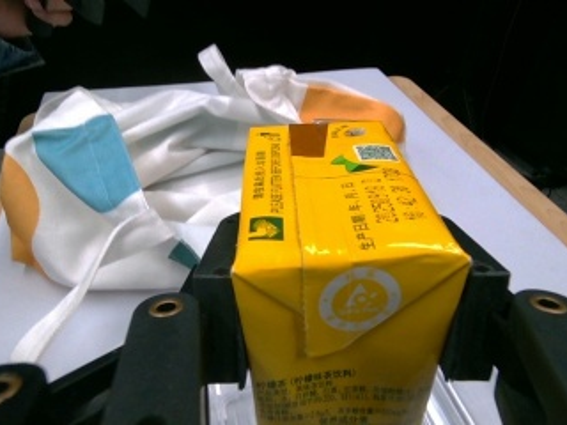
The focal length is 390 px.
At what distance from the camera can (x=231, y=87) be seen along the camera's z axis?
444mm

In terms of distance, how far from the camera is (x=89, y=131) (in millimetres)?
300

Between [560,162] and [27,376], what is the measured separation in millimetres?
1743

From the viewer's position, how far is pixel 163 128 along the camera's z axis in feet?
1.24

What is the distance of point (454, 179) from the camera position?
425 mm

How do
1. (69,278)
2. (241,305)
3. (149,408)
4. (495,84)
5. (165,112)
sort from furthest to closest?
(495,84) → (165,112) → (69,278) → (241,305) → (149,408)

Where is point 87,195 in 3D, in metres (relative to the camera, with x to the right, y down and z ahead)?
(-0.137, -0.012, 0.274)

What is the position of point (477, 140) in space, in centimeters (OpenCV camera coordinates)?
(26.1, -9.6, 50.5)

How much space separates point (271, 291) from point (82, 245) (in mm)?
275

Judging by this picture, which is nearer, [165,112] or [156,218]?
[156,218]

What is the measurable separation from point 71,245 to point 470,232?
346 millimetres

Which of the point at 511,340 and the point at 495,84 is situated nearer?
the point at 511,340

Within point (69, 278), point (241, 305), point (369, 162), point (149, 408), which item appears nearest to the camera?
point (149, 408)

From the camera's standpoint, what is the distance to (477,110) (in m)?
1.47

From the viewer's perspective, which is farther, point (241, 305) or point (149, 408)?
point (241, 305)

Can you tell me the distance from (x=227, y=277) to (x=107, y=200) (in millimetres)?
230

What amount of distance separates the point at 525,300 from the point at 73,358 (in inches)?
11.39

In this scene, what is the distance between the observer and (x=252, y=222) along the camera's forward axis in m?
0.07

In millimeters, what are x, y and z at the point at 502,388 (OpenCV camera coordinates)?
(40, 32, 68)

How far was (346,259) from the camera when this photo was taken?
0.211 feet

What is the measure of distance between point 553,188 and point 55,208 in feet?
5.61

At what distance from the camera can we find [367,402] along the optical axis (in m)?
0.09

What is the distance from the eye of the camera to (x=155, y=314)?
0.07 metres
